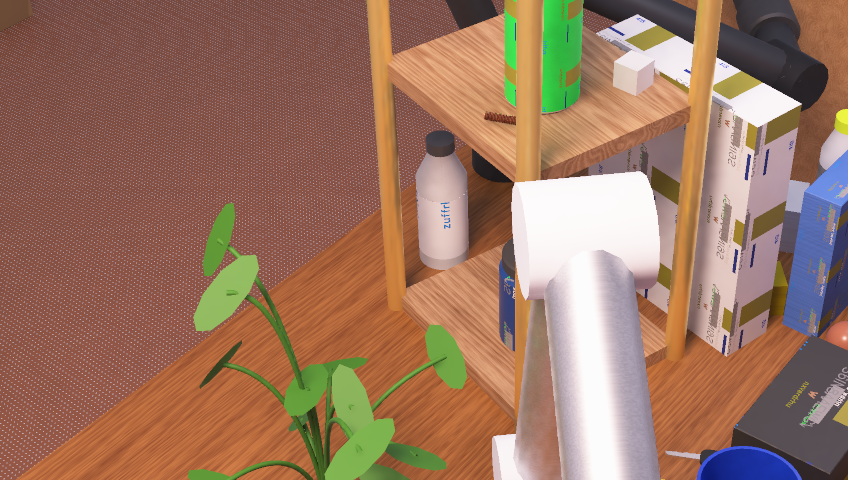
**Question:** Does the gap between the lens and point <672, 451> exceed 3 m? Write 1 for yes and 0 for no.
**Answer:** 0

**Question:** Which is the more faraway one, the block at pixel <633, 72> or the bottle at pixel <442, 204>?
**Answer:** the bottle

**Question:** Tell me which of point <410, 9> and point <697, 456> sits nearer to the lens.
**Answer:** point <697, 456>

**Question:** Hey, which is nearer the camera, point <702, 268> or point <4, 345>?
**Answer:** point <702, 268>

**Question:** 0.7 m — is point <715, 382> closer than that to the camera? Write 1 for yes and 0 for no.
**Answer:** 0

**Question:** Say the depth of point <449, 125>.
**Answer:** approximately 1.24 m

